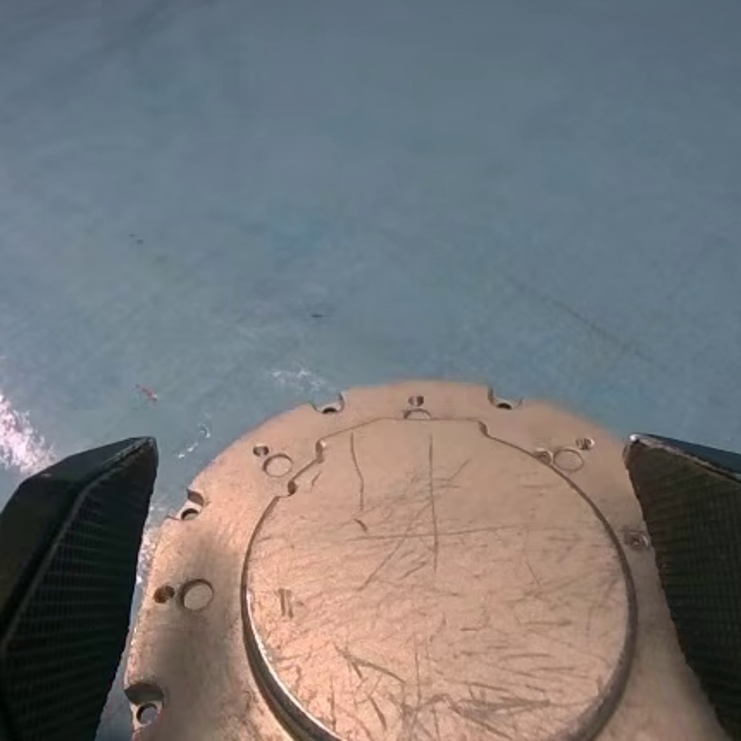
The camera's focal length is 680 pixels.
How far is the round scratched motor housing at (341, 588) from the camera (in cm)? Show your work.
True span ≈ 7.4 cm
Opposite edges: (147, 588), (657, 588)
Apparent span = 657 − 147 = 510 px
Depth = focal length × true span / apparent span = 680 × 7.4 / 510 = 9.9 cm
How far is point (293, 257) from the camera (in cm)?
25.2
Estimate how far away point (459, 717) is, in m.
0.081
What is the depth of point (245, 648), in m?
0.094
